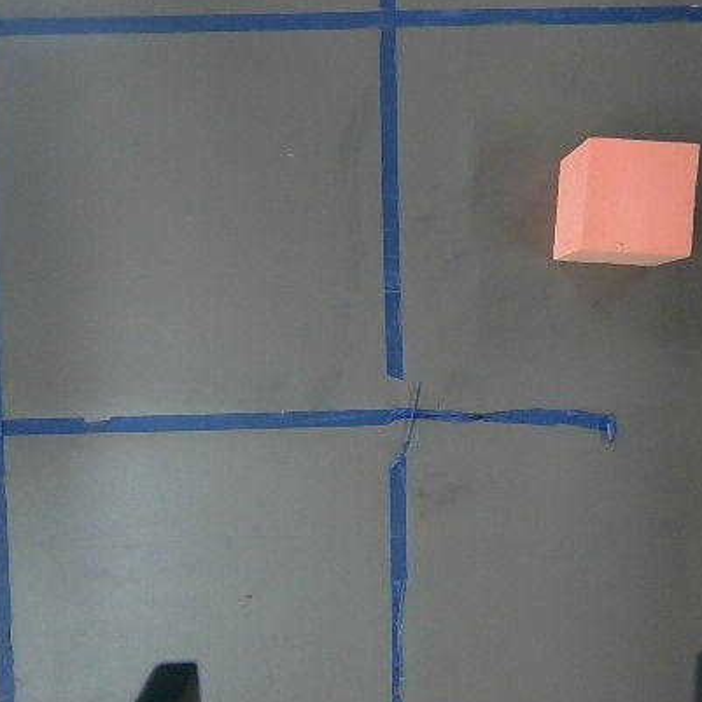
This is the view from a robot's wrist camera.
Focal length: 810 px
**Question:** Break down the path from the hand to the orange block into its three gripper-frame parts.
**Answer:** Right: 11.5 cm; up: 13.2 cm; forward: 28.6 cm.

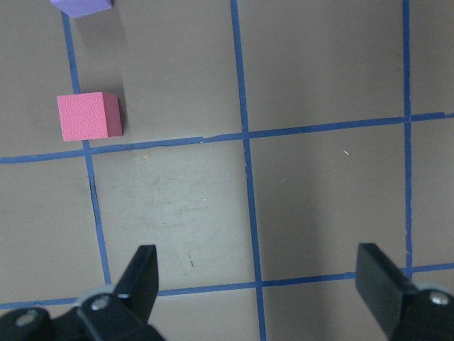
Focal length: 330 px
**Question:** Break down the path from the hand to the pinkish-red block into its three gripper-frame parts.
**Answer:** Left: 20.5 cm; up: 5.1 cm; forward: 28.4 cm.

